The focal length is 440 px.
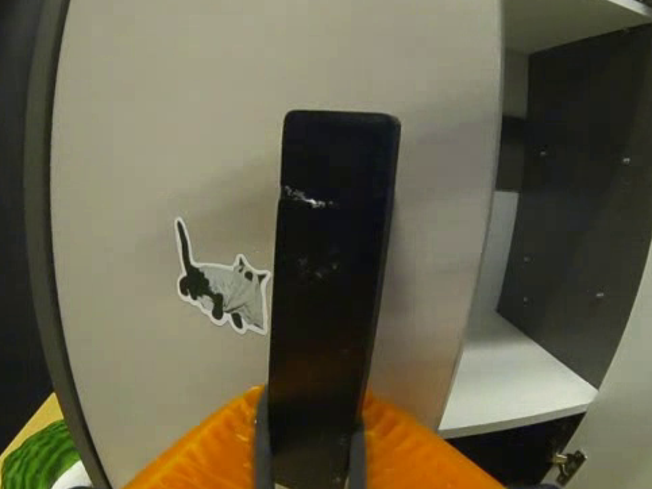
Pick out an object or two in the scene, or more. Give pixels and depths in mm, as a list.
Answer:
- tall black bar handle [331, 253]: 105 mm

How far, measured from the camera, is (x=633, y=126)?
1.087 feet

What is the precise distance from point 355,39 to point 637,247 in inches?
14.48

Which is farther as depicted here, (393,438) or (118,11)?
(118,11)

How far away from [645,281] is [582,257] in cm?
10.5

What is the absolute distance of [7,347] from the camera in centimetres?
74.3

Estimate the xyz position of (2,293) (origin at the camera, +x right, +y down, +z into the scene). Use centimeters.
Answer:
(-68.1, 13.9, 72.5)

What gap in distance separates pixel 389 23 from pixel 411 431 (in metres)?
0.14

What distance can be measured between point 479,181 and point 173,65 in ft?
0.38

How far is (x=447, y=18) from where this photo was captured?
11.7cm

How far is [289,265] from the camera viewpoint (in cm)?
10.9

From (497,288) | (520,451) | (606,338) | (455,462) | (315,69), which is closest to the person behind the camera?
(455,462)

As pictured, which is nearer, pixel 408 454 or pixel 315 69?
pixel 408 454

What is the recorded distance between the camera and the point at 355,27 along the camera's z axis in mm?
124

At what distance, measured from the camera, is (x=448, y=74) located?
122 millimetres

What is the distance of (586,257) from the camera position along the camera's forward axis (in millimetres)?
417

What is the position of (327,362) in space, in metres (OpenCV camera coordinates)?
(0.001, 0.036, 0.113)

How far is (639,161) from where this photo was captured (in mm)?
331
